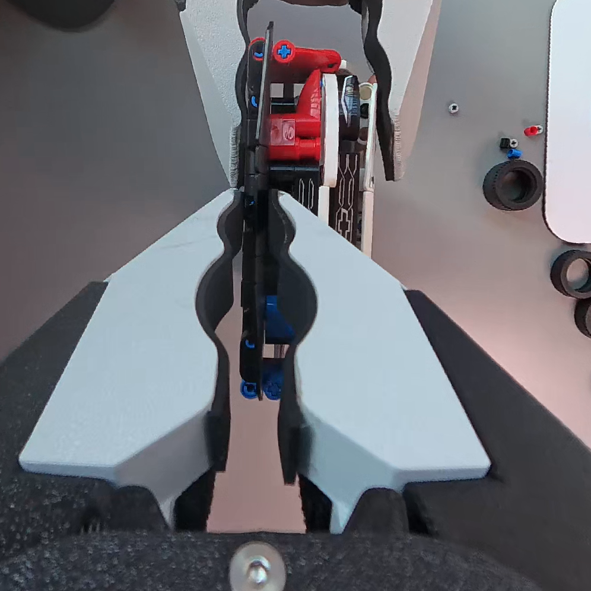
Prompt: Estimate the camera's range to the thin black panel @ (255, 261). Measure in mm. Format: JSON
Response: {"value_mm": 142}

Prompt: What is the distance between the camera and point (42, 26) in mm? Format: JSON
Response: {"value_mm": 364}

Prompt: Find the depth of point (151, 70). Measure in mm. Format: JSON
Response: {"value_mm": 381}

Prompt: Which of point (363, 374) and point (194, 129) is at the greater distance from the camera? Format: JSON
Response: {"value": "point (194, 129)"}

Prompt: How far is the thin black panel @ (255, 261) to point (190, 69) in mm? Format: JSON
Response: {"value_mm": 317}

